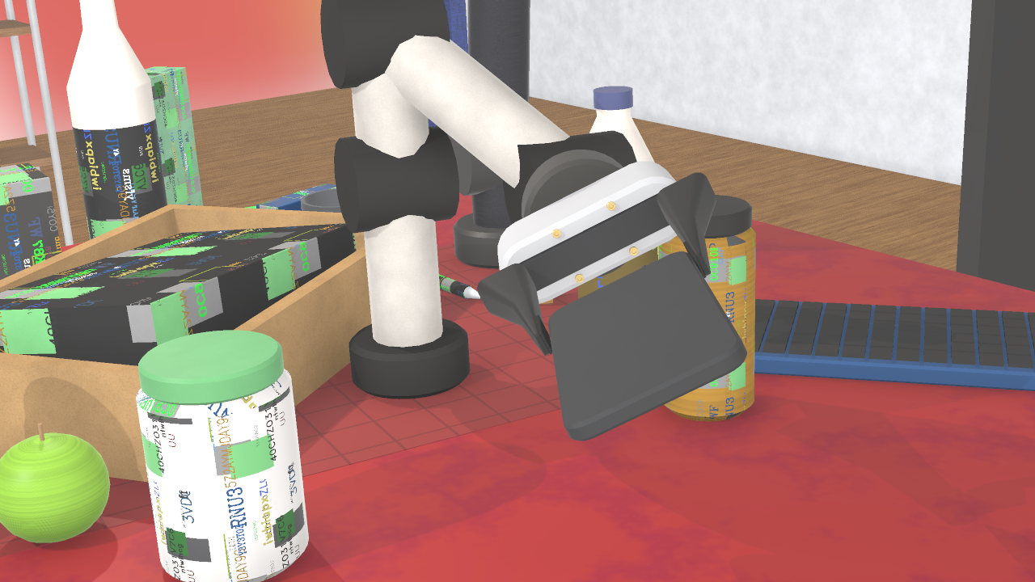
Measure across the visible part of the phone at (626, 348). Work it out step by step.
Actual size ≈ 7.4 cm
Edge pixels: (557, 382), (719, 304)
Size in the image = √((719 − 557)² + (382 − 304)²) = 180 px
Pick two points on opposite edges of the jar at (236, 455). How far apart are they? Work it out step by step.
Actual size ≈ 8.1 cm
Edge pixels: (146, 466), (298, 449)
Size in the image = √((298 − 146)² + (466 − 449)²) = 153 px
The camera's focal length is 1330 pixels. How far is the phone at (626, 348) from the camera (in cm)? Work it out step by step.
Distance from the camera = focal length × actual size ÷ size in the image = 1330 × 7.4 ÷ 180 = 54.7 cm
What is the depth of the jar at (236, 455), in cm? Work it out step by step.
Distance from the camera = focal length × actual size ÷ size in the image = 1330 × 8.1 ÷ 153 = 70.4 cm
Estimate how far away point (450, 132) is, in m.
0.910
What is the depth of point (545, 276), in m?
0.744
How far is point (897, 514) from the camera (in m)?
0.774
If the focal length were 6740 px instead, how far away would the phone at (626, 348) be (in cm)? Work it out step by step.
Distance from the camera = focal length × actual size ÷ size in the image = 6740 × 7.4 ÷ 180 = 277.1 cm
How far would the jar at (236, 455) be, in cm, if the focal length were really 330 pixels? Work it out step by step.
Distance from the camera = focal length × actual size ÷ size in the image = 330 × 8.1 ÷ 153 = 17.5 cm
